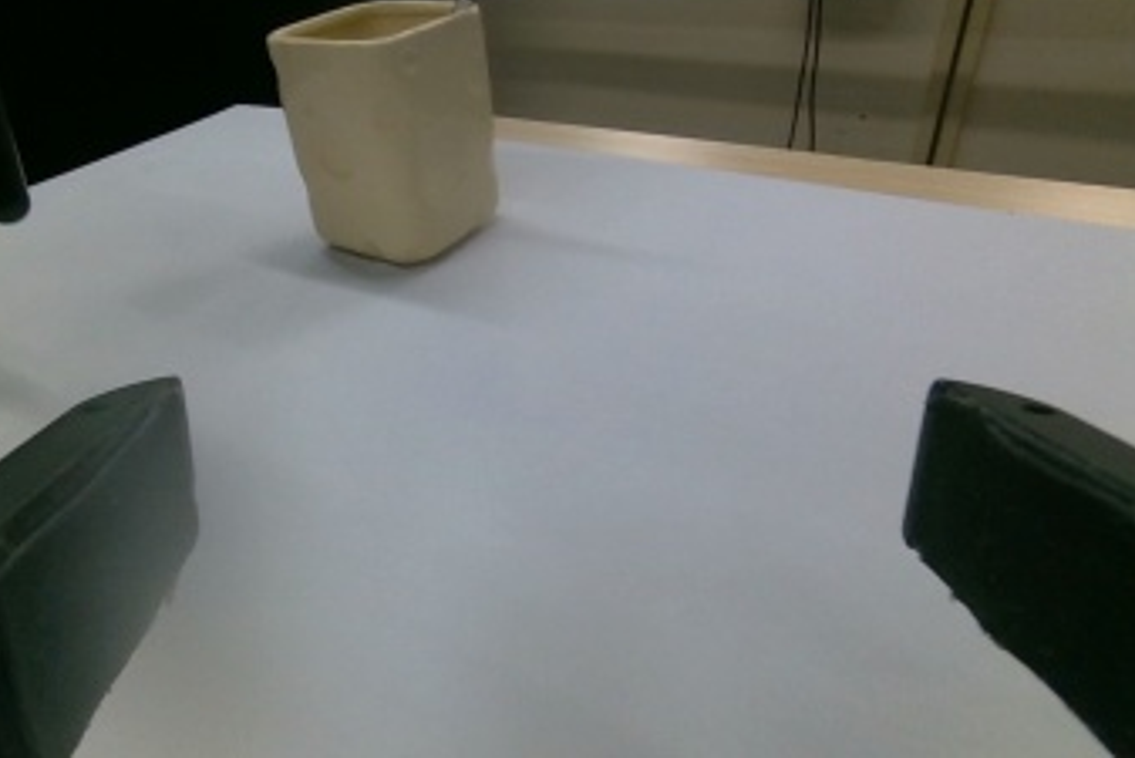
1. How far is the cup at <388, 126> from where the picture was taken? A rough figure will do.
12 in
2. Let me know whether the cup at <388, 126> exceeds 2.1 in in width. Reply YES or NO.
YES
